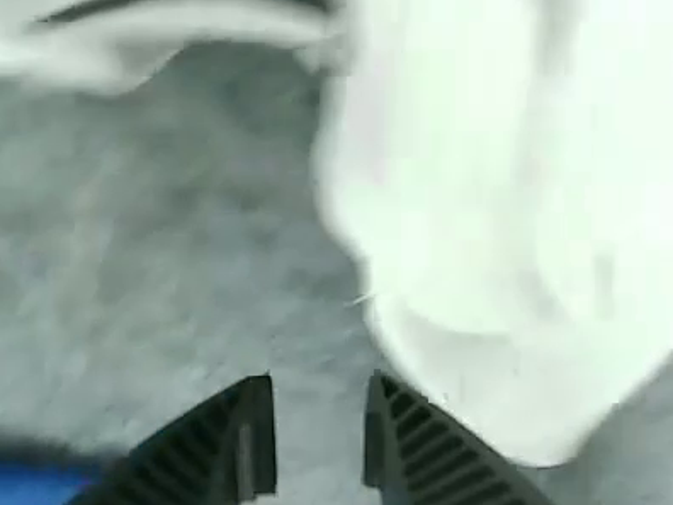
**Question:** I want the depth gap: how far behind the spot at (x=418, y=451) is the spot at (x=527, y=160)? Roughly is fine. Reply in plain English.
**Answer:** Just about 7 centimeters.

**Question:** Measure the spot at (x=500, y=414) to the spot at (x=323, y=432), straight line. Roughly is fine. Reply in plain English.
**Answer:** They're about 5 centimeters apart.

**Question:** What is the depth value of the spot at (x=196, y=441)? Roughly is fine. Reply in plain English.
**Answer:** Looks like 11 centimeters.

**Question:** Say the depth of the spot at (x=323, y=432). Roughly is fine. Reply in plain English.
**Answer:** It's about 21 centimeters away.

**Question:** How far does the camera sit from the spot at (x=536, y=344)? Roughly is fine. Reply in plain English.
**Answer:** I'd say 20 centimeters.

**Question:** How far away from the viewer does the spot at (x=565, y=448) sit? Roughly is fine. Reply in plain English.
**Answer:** The camera is 22 centimeters from the spot at (x=565, y=448).

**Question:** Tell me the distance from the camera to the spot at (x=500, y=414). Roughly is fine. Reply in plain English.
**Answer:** Looks like 21 centimeters.

